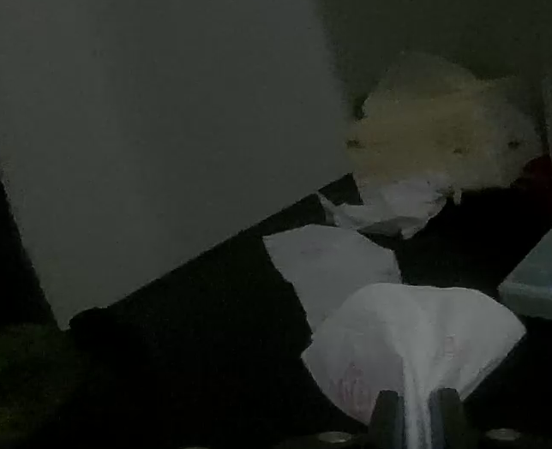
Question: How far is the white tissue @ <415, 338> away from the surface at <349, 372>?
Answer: 1.8 cm

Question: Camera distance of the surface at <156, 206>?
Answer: 108.4 cm

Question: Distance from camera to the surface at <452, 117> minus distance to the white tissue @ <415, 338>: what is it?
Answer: 34.7 cm

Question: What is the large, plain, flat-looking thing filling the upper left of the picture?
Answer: A grey panel or board

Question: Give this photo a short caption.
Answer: Gripper holding a white sheet in dim light

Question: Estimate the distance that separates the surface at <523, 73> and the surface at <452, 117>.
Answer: 14.4 cm

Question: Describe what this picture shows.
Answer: In a dim scene, a gripper at the bottom edge holds a thin, crumpled white sheet above a dark surface, with more pale sheets, a yellowish translucent object and a large grey panel behind it.

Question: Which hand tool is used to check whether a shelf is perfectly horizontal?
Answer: A spirit level

